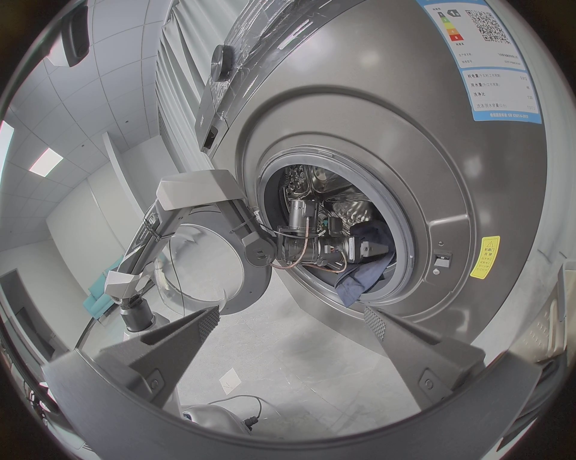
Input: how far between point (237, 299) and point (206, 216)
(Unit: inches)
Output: 11.9 inches
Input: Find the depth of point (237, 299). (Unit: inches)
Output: 19.6 inches
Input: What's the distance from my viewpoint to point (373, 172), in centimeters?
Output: 14.3 centimeters
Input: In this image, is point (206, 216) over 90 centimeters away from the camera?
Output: no
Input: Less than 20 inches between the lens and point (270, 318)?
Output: no
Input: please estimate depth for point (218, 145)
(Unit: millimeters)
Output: 314 millimeters
